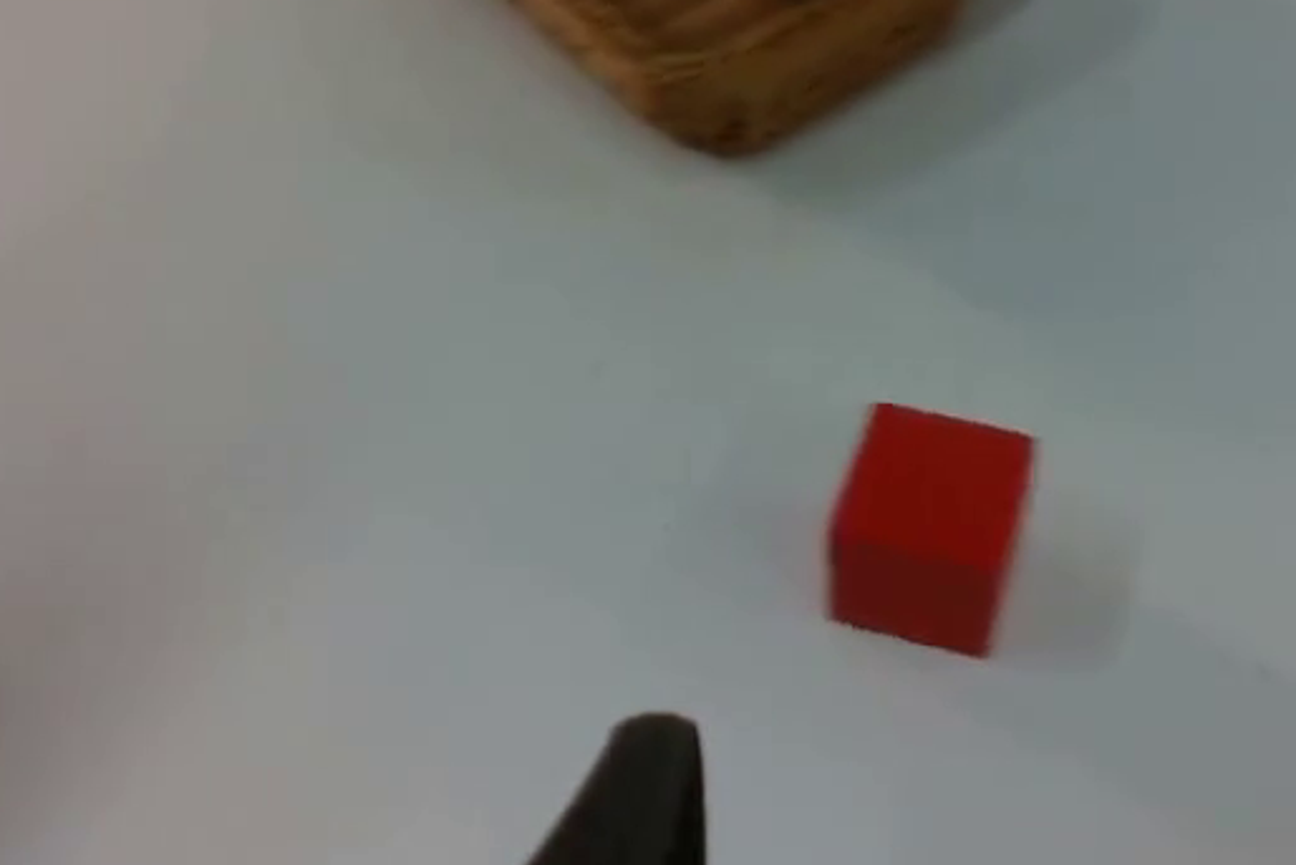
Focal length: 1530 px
> The red cube: how wide? Write numbers in words.
five centimetres
> The basket and the red cube: which of them is farther from the lens?
the basket
